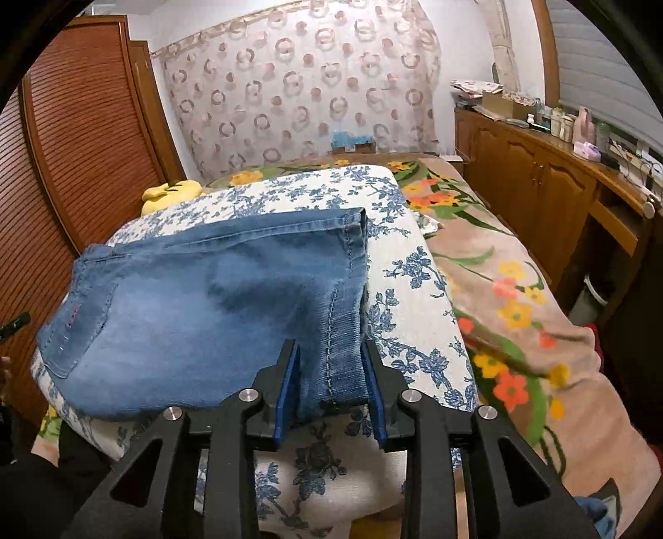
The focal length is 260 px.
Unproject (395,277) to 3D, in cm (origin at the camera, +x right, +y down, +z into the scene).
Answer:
(5.2, -0.5, 19.7)

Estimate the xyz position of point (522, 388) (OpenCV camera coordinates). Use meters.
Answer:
(0.294, 0.158, 0.295)

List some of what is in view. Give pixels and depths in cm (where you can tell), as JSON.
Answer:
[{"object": "wooden cabinet", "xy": [538, 178], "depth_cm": 87.3}, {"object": "jeans", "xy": [194, 302]}, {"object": "floral blanket", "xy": [509, 299], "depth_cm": 42.5}]

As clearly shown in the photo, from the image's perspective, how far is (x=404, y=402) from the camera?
0.073m

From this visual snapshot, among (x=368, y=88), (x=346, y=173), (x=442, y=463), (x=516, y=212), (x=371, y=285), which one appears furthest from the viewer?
(x=368, y=88)

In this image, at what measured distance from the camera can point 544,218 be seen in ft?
2.966

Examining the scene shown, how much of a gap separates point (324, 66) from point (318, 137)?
0.600m

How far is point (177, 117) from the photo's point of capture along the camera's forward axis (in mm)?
1660

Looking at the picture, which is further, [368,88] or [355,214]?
[368,88]

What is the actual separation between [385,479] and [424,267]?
15.5 centimetres

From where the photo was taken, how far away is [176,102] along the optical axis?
1564 mm

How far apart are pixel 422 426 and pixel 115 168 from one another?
54.15 inches

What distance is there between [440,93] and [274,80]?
4.131 ft

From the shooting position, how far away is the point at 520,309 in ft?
1.311

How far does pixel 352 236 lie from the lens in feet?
0.710

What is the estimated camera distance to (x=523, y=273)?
18.48 inches

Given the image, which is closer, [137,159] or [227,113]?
[137,159]

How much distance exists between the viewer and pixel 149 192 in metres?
0.989
